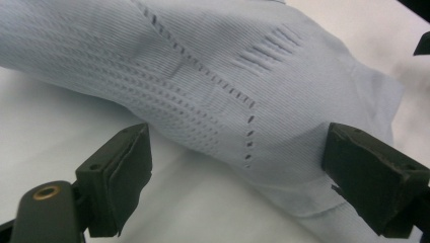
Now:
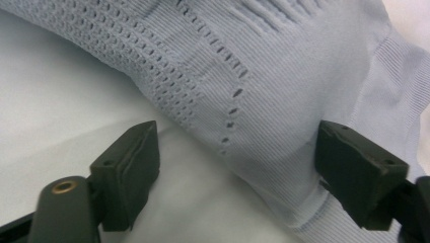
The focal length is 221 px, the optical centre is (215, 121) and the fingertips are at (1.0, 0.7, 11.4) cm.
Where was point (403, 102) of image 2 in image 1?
[378, 115]
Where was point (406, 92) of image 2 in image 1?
[378, 107]
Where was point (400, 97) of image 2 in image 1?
[376, 111]
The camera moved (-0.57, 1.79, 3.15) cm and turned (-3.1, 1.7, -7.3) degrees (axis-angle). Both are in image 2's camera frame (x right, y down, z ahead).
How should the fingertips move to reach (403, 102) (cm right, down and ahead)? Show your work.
Match in image 1: (378, 115)
Lens distortion: small
Without the rotation = (378, 115) rotated by (3.1, -1.7, 7.3) degrees = (368, 123)
Shift in x = 368 - 403 = -35 px
Pixels from centre = 368 - 215 = 153 px
Depth = (focal length * move right - pixels from centre * move ahead) / shift = (221 * (-0.57) - 153 * 3.15) / (-35) = (-125.97 - 481.95) / (-35) = -607.92 / (-35) = 17.4 cm
Right of the camera ~ 15.0 cm
Down from the camera ~ -1.5 cm
From the fingertips = (right, down, depth) - fingertips = (15.0, -1.5, 17.4) - (1.0, 0.7, 11.4) = (14.0, -2.2, 6.0) cm
If I closed now, would that point be between the fingertips? no
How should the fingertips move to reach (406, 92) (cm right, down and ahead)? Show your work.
Match in image 1: (378, 107)
Lens distortion: small
Without the rotation = (378, 107) rotated by (3.1, -1.7, 7.3) degrees = (370, 115)
Shift in x = 370 - 406 = -36 px
Pixels from centre = 370 - 215 = 155 px
Depth = (focal length * move right - pixels from centre * move ahead) / shift = (221 * (-0.57) - 155 * 3.15) / (-36) = (-125.97 - 488.25) / (-36) = -614.22 / (-36) = 17.1 cm
Right of the camera ~ 15.0 cm
Down from the camera ~ -2.3 cm
From the fingertips = (right, down, depth) - fingertips = (15.0, -2.3, 17.1) - (1.0, 0.7, 11.4) = (14.0, -3.0, 5.7) cm
If I closed now, would that point be between the fingertips? no
